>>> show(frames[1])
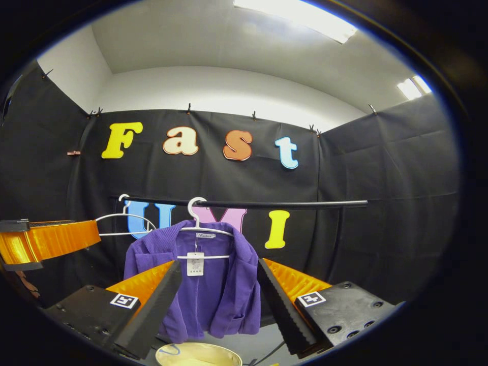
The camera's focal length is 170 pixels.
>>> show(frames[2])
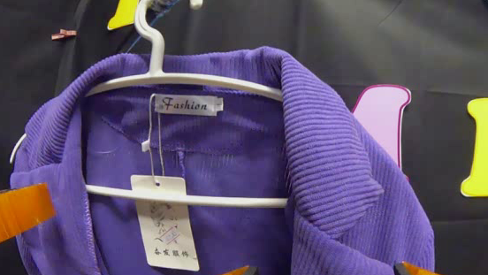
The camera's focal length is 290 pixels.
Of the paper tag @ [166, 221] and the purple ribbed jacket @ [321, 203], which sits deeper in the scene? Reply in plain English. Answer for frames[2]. Given the paper tag @ [166, 221] and the purple ribbed jacket @ [321, 203], the farther one from the lens is the paper tag.
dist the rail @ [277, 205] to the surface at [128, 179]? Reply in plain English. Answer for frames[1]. Between the rail @ [277, 205] and the surface at [128, 179], the distance is 90.4 cm.
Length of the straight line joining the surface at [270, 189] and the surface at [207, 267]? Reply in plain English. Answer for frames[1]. The distance of the surface at [270, 189] from the surface at [207, 267] is about 77.9 cm.
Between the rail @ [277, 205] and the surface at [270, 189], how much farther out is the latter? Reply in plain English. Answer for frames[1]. Relative to the rail @ [277, 205], the surface at [270, 189] is further back by 72.0 cm.
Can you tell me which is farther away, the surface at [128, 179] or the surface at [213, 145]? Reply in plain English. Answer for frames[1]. Of the surface at [128, 179] and the surface at [213, 145], the one with the larger depth is the surface at [213, 145].
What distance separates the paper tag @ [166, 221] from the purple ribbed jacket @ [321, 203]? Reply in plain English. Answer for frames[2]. The purple ribbed jacket @ [321, 203] lies at a distance from the paper tag @ [166, 221] of about 14.2 cm.
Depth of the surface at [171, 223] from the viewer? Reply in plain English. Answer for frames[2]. The z-distance from the camera to the surface at [171, 223] is 22.2 cm.
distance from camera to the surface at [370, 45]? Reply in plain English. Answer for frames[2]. In camera coordinates, the surface at [370, 45] has a depth of 63.1 cm.
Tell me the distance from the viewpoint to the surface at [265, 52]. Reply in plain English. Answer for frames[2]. The distance between the lens and the surface at [265, 52] is 18.8 cm.
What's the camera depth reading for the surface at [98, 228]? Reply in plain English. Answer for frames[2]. The picture puts the surface at [98, 228] at a depth of 22.6 cm.
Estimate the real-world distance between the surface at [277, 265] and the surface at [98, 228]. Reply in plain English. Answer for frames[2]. distance from the surface at [277, 265] to the surface at [98, 228] is roughly 16.7 cm
